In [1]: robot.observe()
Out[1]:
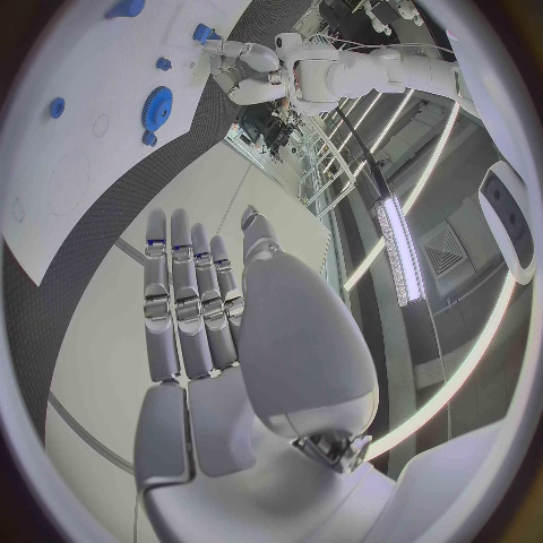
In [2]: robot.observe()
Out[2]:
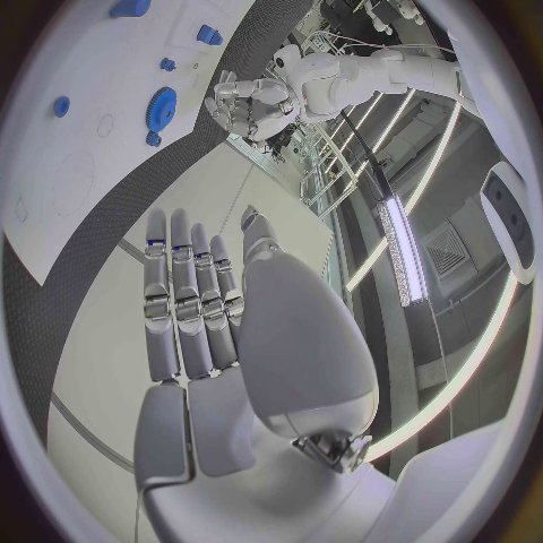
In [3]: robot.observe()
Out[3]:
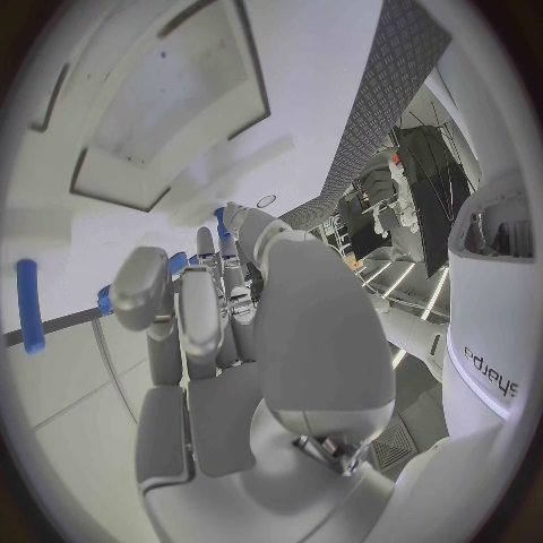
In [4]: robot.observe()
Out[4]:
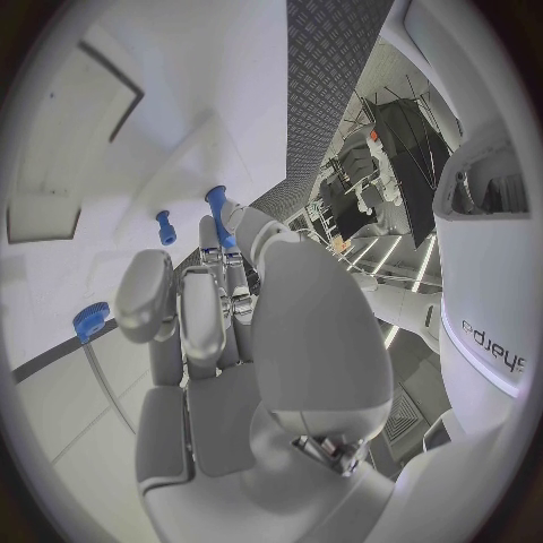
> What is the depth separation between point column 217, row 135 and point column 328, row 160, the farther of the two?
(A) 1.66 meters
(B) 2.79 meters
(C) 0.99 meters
A
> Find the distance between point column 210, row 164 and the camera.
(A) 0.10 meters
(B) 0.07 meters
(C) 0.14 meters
A
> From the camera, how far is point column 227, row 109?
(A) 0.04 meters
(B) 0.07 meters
B
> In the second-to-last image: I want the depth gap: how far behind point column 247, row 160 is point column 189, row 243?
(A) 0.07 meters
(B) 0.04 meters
A
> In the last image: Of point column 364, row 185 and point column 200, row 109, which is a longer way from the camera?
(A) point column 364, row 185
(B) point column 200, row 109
A
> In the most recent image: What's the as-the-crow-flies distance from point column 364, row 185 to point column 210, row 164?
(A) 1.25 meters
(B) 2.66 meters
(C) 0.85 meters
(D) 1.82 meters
B
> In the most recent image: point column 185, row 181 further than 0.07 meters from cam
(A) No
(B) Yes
B
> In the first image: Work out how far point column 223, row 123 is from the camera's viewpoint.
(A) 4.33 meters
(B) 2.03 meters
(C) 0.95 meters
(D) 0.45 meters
D
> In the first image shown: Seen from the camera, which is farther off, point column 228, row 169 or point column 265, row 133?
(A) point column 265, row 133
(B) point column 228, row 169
A
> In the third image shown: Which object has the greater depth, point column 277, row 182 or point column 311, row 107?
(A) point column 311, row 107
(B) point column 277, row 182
B
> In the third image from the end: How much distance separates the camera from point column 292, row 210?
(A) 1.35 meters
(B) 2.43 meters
A
